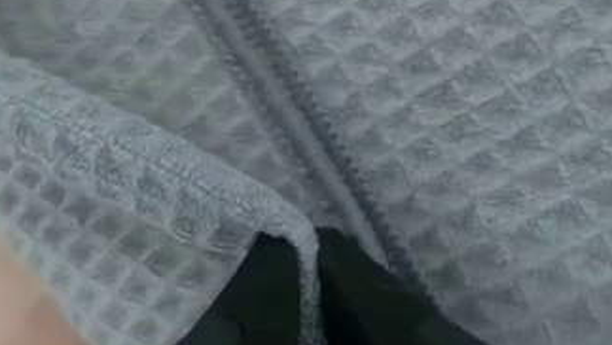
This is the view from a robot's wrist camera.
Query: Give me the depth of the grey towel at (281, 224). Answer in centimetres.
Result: 11 centimetres.
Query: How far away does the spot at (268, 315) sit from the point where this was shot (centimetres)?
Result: 7 centimetres.
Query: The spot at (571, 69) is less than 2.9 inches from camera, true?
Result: No.
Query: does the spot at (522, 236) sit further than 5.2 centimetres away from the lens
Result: Yes.
